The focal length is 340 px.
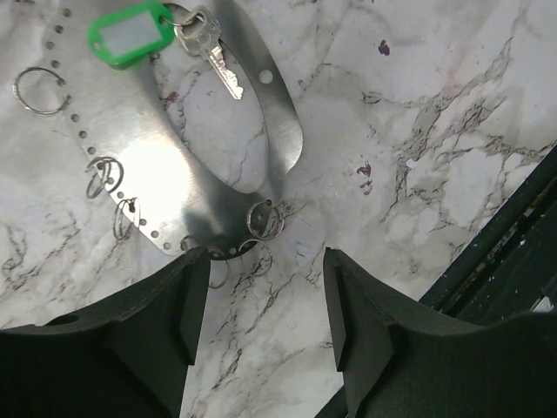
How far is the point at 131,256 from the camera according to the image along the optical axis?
197mm

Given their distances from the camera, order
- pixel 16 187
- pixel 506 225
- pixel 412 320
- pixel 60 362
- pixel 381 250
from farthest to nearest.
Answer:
pixel 506 225 > pixel 381 250 > pixel 16 187 > pixel 412 320 > pixel 60 362

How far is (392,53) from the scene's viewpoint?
8.62 inches

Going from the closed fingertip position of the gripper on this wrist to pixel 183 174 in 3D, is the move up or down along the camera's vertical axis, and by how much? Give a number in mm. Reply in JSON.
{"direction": "up", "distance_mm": 41}

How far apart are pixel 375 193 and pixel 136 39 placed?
167 mm

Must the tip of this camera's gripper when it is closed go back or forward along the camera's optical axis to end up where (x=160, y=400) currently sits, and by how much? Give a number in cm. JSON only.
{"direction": "back", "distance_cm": 6.1}

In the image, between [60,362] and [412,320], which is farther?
[412,320]

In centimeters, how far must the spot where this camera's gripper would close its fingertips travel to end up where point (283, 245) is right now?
6.5

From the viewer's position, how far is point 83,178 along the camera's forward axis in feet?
0.621

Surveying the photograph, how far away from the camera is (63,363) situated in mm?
52

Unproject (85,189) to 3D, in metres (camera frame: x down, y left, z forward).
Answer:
(-0.013, 0.110, 0.190)

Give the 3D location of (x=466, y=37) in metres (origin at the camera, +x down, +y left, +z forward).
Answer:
(-0.119, -0.125, 0.228)

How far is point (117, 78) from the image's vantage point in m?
0.189

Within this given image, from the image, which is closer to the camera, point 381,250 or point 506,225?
point 381,250

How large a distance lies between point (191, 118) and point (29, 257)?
4.65 inches

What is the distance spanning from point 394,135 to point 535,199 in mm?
126

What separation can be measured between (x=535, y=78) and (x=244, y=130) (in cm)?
21.3

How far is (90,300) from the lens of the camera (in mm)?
194

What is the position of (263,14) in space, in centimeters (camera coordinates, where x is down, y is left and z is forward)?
(-11.8, 1.1, 20.2)

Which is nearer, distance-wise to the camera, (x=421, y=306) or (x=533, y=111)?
(x=421, y=306)

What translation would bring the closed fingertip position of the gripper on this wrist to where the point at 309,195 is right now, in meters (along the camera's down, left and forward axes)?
(-0.030, -0.024, 0.066)

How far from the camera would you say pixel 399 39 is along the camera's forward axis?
0.219 m

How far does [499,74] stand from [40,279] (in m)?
0.320

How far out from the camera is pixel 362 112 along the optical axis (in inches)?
8.58

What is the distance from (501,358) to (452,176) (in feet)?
0.732

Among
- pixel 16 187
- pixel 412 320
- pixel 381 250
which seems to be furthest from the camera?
pixel 381 250

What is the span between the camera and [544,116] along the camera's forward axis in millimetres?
245
